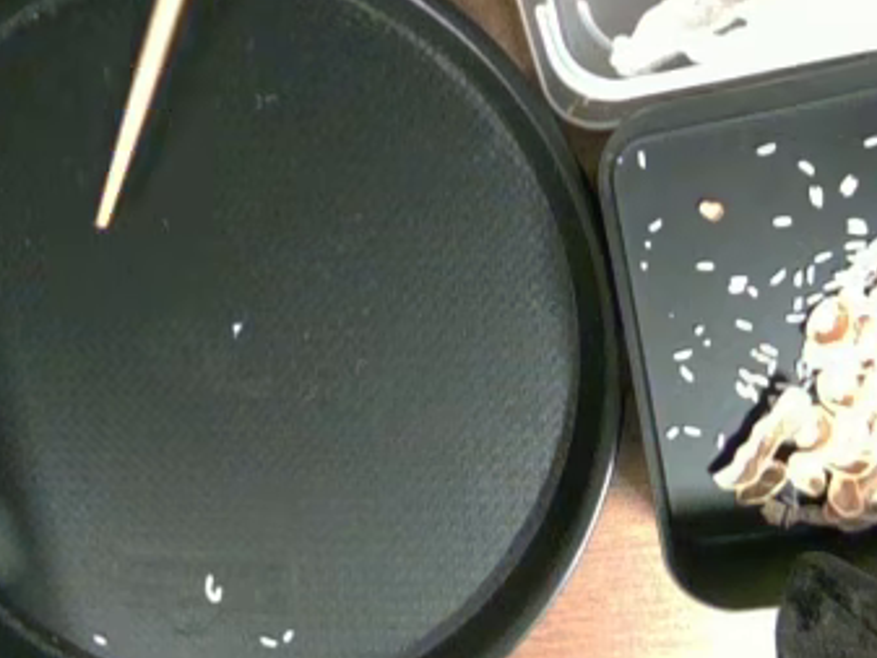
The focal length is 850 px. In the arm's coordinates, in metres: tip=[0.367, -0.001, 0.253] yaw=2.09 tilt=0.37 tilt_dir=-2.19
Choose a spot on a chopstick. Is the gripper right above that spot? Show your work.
Chopstick: at (173, 11)
Going straight down, the gripper lands at: (474, 310)
Error right in the picture ~ -0.128 m
Error up in the picture ~ 0.124 m
Picture right, in the arm's axes = (cos(yaw), sin(yaw)) = (cos(2.09), sin(2.09)) = (-0.496, 0.868)
Picture up, in the arm's axes = (-sin(yaw), cos(yaw)) = (-0.868, -0.496)
Move = error right * picture right + error up * picture up = -0.128 * (-0.496, 0.868) + 0.124 * (-0.868, -0.496) = (-0.044, -0.173) m
Target = tip + move = (0.367, -0.001) + (-0.044, -0.173) = (0.323, -0.174) m
Length of the move = sqrt((-0.044)**2 + (-0.173)**2) = 0.179 m
Lined up (within 0.02 m)? 0.179 >= 0.02, so no
